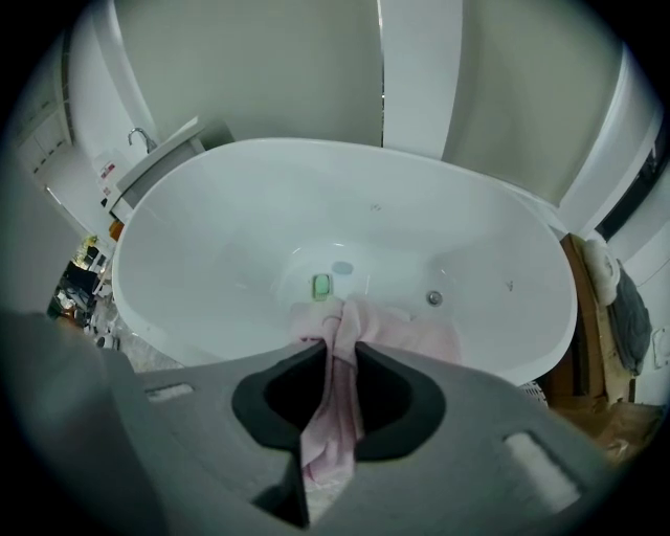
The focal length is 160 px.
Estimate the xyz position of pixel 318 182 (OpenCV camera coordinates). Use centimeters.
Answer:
(-7.3, -32.7, 59.4)

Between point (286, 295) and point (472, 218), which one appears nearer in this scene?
point (472, 218)

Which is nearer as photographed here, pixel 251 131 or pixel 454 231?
pixel 454 231

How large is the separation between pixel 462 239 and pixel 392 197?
0.335m

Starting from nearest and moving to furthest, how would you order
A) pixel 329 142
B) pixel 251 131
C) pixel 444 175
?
1. pixel 444 175
2. pixel 329 142
3. pixel 251 131

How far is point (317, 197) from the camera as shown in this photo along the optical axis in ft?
2.112

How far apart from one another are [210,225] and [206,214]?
0.163ft

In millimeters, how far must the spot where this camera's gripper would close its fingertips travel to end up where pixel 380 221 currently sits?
626

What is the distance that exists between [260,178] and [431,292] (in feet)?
2.930

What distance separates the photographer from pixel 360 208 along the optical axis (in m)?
0.638

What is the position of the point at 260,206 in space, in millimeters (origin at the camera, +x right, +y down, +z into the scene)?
(-349, -260, 657)

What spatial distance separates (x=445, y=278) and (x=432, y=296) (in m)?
0.097

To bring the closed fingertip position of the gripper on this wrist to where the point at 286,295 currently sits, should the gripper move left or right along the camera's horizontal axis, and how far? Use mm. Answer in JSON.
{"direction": "left", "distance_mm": 232}

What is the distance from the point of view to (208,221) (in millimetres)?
528

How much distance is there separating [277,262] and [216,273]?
296 mm

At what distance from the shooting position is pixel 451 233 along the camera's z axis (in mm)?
559

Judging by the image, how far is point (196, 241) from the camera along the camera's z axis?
489 mm

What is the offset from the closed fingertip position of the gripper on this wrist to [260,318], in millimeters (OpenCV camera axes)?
(-324, 184, 517)

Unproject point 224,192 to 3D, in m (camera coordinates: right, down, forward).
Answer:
(-0.469, -0.300, 0.547)

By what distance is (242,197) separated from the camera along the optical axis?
0.602m

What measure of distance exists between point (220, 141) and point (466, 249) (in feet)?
4.645

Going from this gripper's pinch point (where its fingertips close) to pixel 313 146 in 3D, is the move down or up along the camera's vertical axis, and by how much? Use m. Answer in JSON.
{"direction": "up", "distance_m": 0.480}

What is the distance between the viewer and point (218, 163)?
0.491m

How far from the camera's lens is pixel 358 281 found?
0.728 meters

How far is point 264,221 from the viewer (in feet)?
2.293

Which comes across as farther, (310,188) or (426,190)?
(310,188)

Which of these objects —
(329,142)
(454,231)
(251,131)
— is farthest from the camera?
(251,131)
